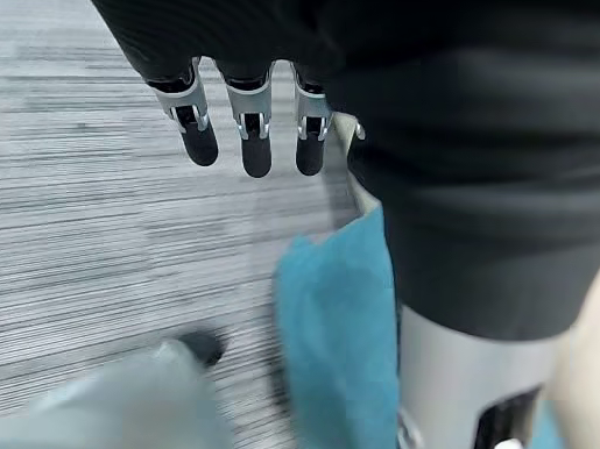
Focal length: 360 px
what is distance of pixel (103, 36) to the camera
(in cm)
It's 69cm away.
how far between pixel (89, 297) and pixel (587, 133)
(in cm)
Straight line: 61cm.
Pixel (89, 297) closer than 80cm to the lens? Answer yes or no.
Yes
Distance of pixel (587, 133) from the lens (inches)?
2in, roughly.
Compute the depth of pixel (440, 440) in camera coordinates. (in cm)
The camera is 7cm from pixel (440, 440).
